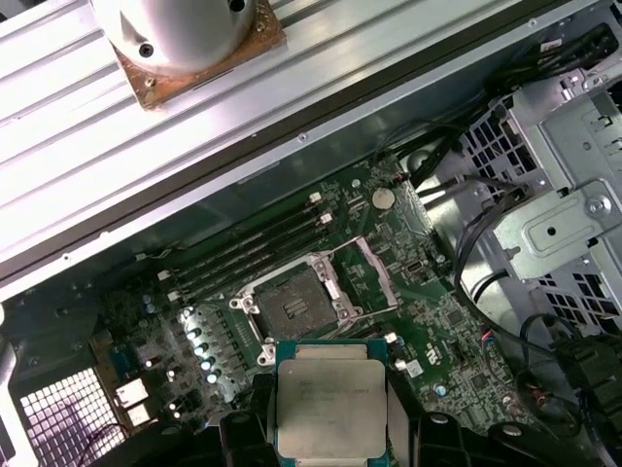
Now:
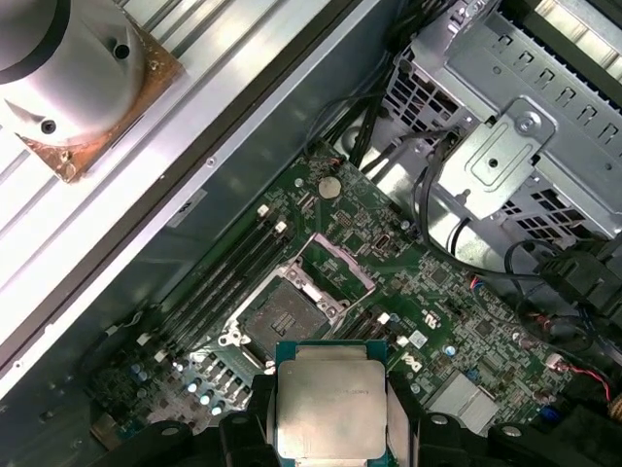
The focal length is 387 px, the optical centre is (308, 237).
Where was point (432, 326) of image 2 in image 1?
[432, 362]
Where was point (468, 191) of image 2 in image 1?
[518, 249]
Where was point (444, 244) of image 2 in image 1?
[470, 290]
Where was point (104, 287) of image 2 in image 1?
[165, 216]
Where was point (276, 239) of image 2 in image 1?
[316, 228]
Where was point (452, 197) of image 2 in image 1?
[499, 249]
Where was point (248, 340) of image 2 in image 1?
[257, 311]
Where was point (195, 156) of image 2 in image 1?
[291, 127]
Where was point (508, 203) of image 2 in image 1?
[547, 274]
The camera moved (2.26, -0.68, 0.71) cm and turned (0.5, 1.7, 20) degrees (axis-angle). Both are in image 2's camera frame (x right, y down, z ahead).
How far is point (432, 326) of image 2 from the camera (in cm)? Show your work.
In image 1: (432, 362)
Lens distortion: small
With the camera's turn undone = (432, 362) rotated by (-0.5, -1.7, -20) degrees = (455, 317)
Shift in x = 455 - 432 = 23 px
Pixels from centre = 455 - 308 = 147 px
Depth = (focal length * move right - pixels from centre * move ahead) / shift = (387 * 2.26 - 147 * 0.71) / 23 = (874.62 - 104.37) / 23 = 770.25 / 23 = 33.5 cm
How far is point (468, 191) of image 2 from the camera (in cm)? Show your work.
In image 1: (518, 249)
Lens distortion: small
With the camera's turn undone = (518, 249) rotated by (-0.5, -1.7, -20) degrees = (496, 183)
Shift in x = 496 - 468 = 28 px
Pixels from centre = 496 - 308 = 188 px
Depth = (focal length * move right - pixels from centre * move ahead) / shift = (387 * 2.26 - 188 * 0.71) / 28 = (874.62 - 133.48) / 28 = 741.14 / 28 = 26.5 cm
